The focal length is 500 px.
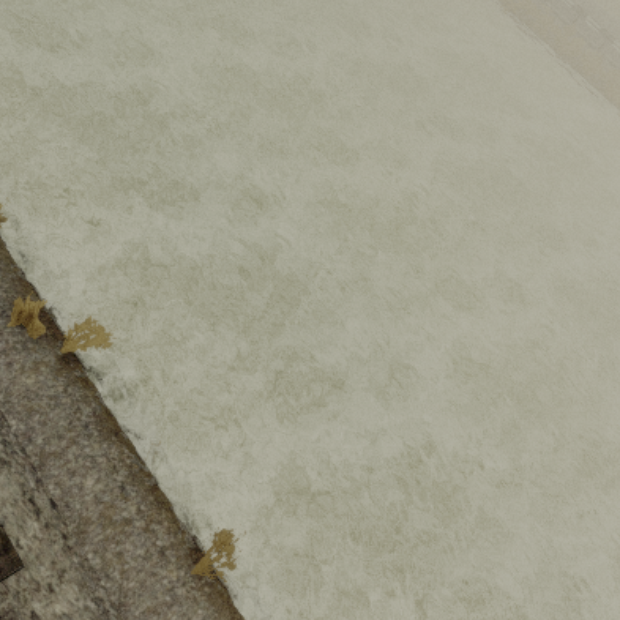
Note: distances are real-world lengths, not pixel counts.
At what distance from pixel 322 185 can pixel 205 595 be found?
32.7ft

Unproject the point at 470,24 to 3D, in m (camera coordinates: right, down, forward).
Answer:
(7.52, -13.25, 23.20)

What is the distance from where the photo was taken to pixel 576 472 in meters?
11.0

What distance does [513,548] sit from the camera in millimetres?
9499

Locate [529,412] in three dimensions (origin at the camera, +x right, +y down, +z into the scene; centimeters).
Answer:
(519, 242, 1156)

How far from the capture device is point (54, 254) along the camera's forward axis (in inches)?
377

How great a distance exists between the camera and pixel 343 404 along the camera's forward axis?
1000 cm

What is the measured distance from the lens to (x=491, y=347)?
12311 mm

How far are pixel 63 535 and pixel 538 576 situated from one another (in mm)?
8309

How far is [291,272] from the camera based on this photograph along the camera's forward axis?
11.4 meters

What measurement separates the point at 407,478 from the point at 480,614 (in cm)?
255

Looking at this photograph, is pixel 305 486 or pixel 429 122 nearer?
pixel 305 486

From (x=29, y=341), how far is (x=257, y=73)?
1095cm

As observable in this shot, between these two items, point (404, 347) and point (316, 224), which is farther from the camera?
point (316, 224)

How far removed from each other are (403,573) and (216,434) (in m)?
4.01

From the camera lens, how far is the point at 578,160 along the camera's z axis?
771 inches

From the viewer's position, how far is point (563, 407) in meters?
12.0

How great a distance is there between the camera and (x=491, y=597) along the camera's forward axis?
28.9ft

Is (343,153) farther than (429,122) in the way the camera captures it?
No

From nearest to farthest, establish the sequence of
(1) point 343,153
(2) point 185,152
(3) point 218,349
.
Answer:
1. (3) point 218,349
2. (2) point 185,152
3. (1) point 343,153

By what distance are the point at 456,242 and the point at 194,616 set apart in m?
11.2

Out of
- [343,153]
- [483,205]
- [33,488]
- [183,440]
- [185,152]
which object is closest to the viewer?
[33,488]

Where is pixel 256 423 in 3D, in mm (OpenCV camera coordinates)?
(-944, 2053, 9159)
